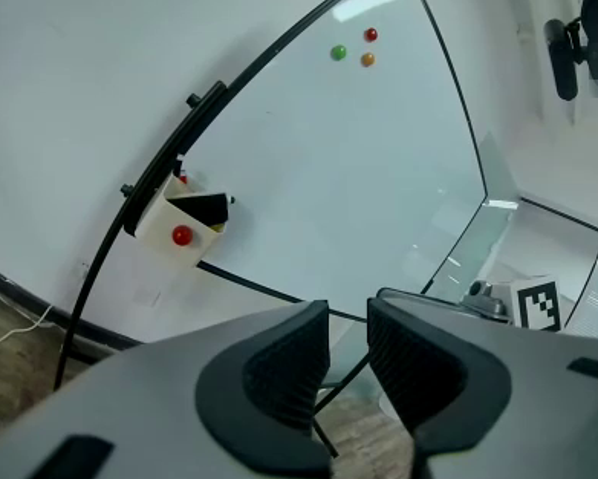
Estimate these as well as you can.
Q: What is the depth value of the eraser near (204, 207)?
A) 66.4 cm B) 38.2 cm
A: B
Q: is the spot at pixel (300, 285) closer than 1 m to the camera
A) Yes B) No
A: A
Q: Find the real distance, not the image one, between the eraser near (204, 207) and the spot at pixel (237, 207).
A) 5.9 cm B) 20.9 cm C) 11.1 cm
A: C
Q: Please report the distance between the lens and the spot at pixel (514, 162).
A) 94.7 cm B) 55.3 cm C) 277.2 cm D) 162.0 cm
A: D
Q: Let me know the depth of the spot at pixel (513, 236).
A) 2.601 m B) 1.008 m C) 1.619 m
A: C
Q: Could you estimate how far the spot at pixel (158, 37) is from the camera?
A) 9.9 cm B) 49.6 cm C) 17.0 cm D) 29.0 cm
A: B
